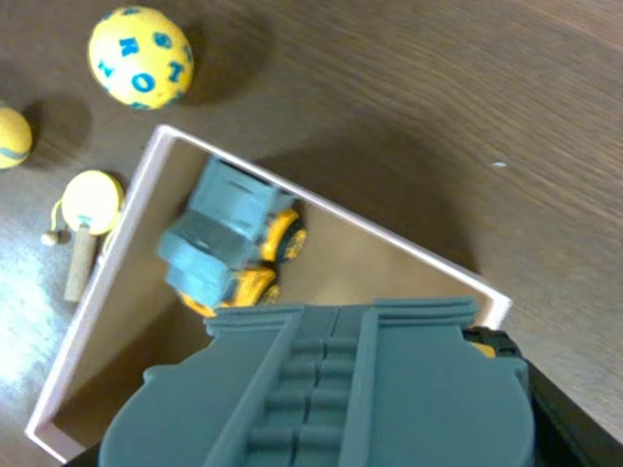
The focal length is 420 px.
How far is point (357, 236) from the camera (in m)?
0.293
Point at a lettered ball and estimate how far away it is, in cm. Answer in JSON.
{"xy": [142, 64], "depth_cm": 27.1}
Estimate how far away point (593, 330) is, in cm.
26.2
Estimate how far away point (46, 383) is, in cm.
34.7
